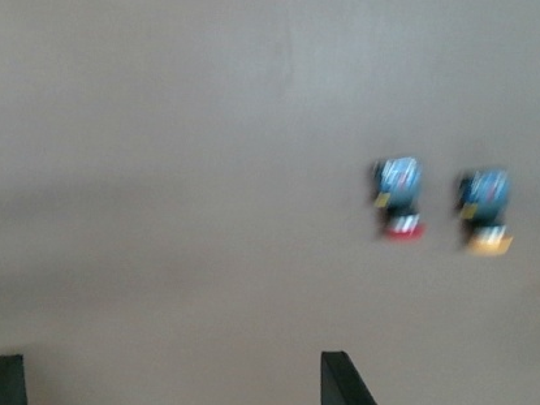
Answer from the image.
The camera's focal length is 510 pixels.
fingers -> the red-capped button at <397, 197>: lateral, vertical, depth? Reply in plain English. Move 7.9 inches to the right, 0.2 inches up and 12.9 inches forward.
